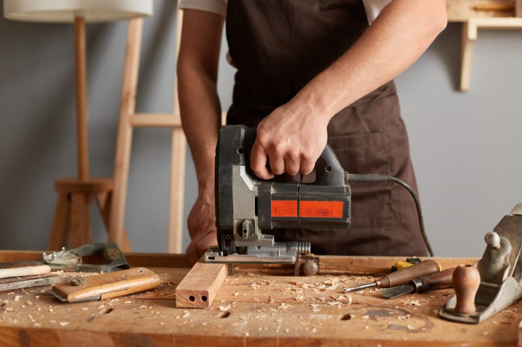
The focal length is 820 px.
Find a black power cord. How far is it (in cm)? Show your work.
Position in the image: (399, 182)
Edges: (345, 172), (432, 249)
Span in pixels = sqrt((432 - 345)^2 + (249 - 172)^2) = 116 px
True span ≈ 17.9 cm
Distance = focal length * true span / span in pixels = 820 * 17.9 / 116 = 126.5 cm
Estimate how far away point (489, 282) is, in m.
1.132
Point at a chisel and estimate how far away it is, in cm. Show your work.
Position in the image: (401, 276)
Edges: (344, 292), (438, 266)
Span in pixels = sqrt((438 - 344)^2 + (292 - 266)^2) = 98 px
True span ≈ 14.6 cm
Distance = focal length * true span / span in pixels = 820 * 14.6 / 98 = 122.2 cm
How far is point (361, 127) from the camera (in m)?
1.510
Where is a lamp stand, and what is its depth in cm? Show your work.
Position in the image: (81, 184)
Edges: (78, 246), (81, 17)
Span in pixels = sqrt((81 - 78)^2 + (246 - 17)^2) = 229 px
True span ≈ 57.7 cm
Distance = focal length * true span / span in pixels = 820 * 57.7 / 229 = 206.6 cm
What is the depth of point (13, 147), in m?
2.288
